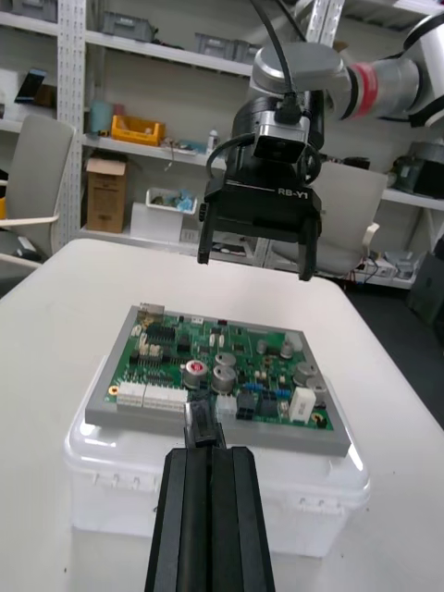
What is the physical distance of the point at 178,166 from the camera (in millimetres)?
2877

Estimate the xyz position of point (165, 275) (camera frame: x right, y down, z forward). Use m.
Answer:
(-0.129, -0.047, 0.873)

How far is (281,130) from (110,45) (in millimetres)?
2575

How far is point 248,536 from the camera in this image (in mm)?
81

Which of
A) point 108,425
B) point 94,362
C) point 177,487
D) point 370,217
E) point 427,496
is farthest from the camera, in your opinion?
point 370,217

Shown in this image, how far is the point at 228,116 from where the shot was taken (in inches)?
111.24

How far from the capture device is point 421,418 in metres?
0.545

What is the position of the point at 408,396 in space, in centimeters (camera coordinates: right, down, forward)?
(31.3, 16.8, 59.5)

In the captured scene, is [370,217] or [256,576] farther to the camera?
[370,217]

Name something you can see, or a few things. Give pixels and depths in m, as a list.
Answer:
- small black plug (198,421): 0.119 m

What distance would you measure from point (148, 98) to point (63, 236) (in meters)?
1.245

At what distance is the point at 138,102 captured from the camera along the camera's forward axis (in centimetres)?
277.6

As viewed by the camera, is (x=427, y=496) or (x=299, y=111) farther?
(x=427, y=496)

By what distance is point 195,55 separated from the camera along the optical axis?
2.354 meters

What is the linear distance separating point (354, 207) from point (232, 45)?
4.418 ft

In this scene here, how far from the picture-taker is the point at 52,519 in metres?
0.320

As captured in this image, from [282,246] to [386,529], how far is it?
2.100 m

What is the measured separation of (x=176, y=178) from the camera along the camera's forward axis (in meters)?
2.913
